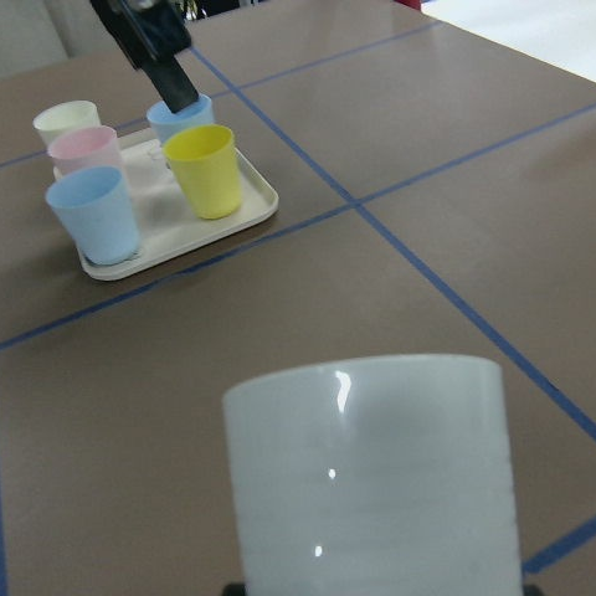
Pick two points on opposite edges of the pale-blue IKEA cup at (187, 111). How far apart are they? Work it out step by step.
Real size ≈ 7.6 cm
Endpoints: (151, 126), (211, 102)
Apparent size = √((211 - 151)² + (126 - 102)²) = 65 px
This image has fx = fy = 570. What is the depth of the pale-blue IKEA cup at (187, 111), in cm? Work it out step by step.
Depth = focal length · real size / apparent size = 570 · 7.6 / 65 = 66.6 cm
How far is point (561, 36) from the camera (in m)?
1.158
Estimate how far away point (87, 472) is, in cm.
42.9
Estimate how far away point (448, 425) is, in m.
0.119
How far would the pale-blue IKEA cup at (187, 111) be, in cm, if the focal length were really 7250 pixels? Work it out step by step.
Depth = focal length · real size / apparent size = 7250 · 7.6 / 65 = 847.7 cm
